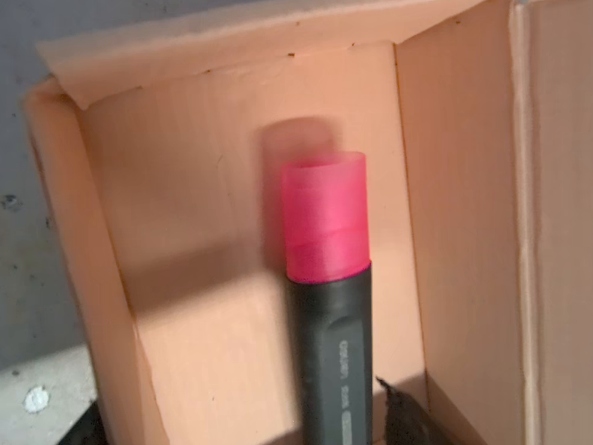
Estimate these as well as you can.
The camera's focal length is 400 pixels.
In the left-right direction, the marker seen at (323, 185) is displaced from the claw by 1.9 centimetres to the right.
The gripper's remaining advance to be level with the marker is 3.5 centimetres.
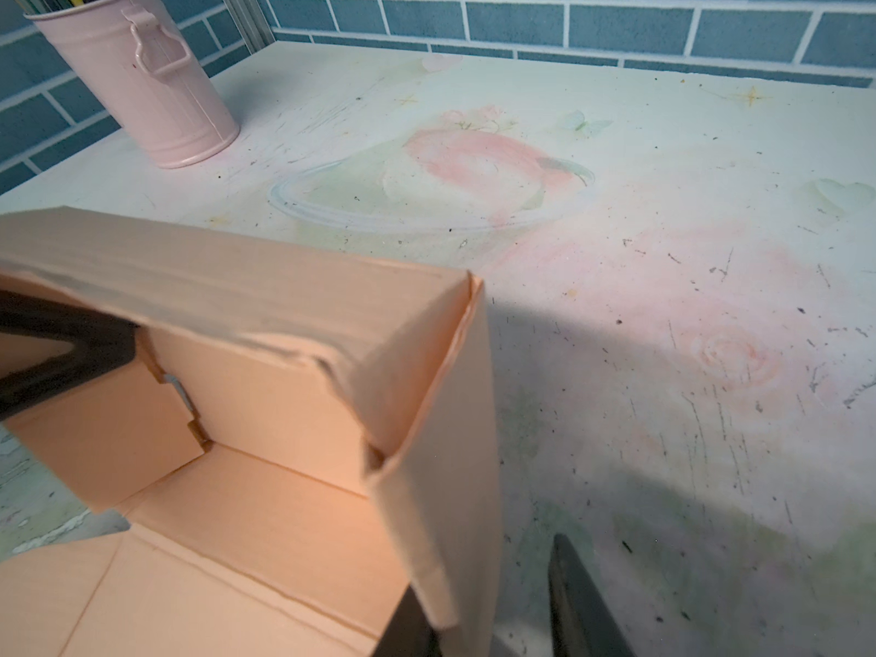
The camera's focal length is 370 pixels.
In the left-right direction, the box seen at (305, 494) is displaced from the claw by 8.5 centimetres to the left.
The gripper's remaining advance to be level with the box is 5.7 centimetres.
